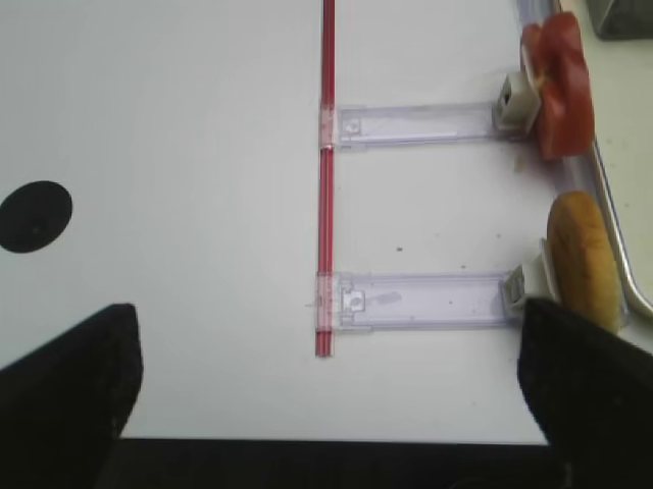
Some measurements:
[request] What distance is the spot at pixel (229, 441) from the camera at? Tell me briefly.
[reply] 303 millimetres, roughly.
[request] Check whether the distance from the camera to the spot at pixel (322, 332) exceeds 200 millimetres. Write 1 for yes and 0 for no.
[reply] 1
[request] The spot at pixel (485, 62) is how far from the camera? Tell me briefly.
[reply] That's 407 millimetres.
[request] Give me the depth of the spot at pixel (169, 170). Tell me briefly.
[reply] It's roughly 389 millimetres from the lens.
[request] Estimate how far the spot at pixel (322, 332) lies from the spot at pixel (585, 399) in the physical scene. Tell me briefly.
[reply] ~241 millimetres
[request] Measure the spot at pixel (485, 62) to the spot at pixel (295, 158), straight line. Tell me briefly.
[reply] Around 174 millimetres, point to point.
